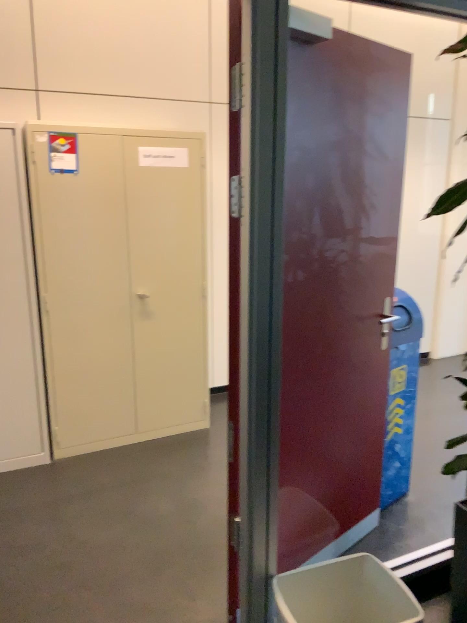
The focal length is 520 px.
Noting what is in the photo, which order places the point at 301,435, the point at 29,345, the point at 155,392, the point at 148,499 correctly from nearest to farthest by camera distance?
the point at 301,435 < the point at 148,499 < the point at 29,345 < the point at 155,392

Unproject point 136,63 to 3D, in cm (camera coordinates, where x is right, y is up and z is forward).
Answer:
(-61, 153, 330)

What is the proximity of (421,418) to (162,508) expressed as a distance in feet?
6.65

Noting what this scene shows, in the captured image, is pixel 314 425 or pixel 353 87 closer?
pixel 353 87

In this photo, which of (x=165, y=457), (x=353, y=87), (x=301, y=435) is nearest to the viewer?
(x=353, y=87)

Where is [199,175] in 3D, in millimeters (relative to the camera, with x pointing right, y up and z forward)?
(-207, 809, 3256)

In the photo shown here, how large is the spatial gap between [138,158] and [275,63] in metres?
1.67

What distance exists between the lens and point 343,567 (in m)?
1.83

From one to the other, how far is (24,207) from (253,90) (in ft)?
5.69

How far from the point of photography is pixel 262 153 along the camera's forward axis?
1.45 m

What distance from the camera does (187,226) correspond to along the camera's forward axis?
3.18 m

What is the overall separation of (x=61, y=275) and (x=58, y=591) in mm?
1572

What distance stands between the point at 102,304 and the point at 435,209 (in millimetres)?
2140

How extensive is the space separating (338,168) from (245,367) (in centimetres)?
81

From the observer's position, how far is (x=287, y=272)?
60.7 inches

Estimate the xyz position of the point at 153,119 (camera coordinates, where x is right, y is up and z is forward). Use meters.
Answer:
(-0.52, 1.21, 3.40)

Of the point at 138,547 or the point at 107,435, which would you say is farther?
the point at 107,435

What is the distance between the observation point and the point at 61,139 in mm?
2760

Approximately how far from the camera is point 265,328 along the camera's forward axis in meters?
1.62

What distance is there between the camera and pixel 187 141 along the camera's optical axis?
3.06m

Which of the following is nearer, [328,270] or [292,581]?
[292,581]

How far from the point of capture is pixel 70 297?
295 cm

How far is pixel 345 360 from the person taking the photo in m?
2.10
